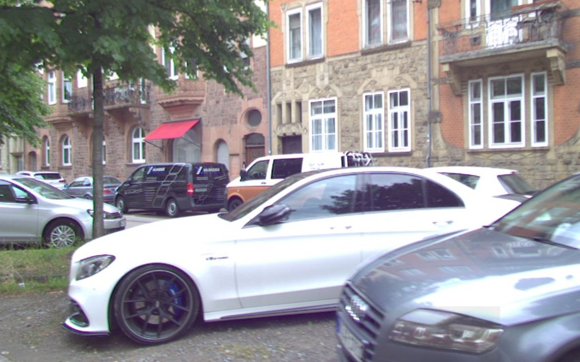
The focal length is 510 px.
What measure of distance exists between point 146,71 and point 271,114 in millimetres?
13618

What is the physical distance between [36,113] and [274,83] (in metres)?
9.58

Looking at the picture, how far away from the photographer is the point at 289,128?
65.0 feet

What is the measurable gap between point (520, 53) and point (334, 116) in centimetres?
702

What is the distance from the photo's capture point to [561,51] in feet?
41.4

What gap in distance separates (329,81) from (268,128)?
11.1 feet

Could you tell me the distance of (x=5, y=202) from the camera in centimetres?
1071

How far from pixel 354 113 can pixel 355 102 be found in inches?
14.8

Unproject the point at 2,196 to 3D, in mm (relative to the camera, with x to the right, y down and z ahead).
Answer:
(-5196, 275, 9555)

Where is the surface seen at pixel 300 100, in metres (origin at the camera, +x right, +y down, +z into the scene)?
(0.43, -3.00, 19.32)

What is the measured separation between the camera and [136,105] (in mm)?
25815

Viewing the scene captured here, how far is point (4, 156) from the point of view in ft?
126

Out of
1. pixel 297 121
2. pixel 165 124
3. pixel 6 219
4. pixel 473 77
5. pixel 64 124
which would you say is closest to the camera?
pixel 6 219

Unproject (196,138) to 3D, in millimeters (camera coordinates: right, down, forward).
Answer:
(-4436, -2026, 24647)

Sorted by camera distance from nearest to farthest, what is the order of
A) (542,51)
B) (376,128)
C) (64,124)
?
(542,51)
(376,128)
(64,124)

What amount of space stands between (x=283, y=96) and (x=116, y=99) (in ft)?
37.4

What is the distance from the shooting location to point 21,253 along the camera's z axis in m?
8.48

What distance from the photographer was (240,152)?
21855mm

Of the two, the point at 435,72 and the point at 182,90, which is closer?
the point at 435,72

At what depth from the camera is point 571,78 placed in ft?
42.2

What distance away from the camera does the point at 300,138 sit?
1986 cm

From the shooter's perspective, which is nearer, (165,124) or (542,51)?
(542,51)

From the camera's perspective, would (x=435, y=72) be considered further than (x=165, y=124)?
No
